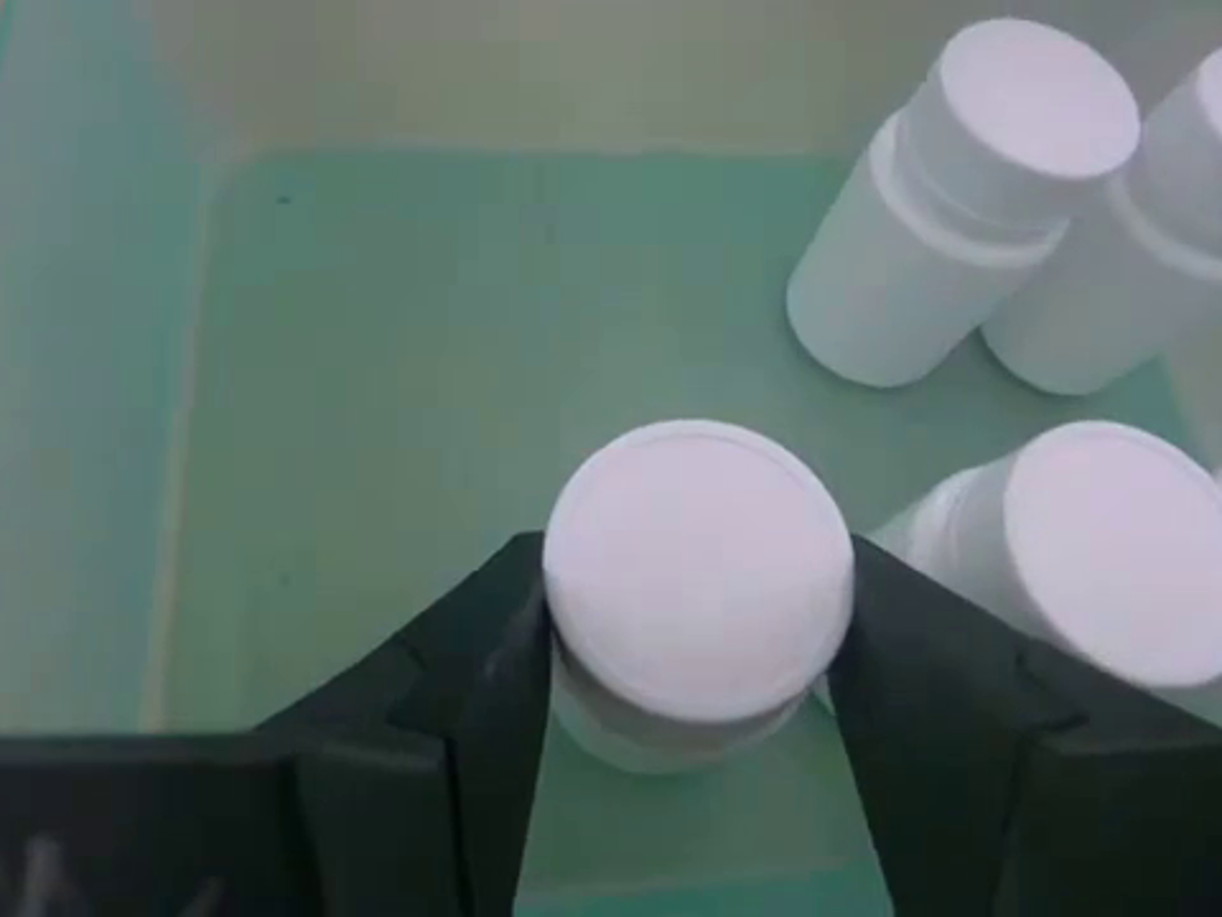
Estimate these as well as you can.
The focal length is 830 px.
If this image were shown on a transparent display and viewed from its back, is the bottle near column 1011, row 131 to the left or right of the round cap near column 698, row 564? left
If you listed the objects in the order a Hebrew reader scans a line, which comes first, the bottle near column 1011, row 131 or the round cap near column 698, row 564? the bottle
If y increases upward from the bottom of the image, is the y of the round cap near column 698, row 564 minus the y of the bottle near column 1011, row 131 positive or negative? negative
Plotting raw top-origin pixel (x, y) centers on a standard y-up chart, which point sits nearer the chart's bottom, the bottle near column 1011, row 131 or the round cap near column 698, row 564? the bottle
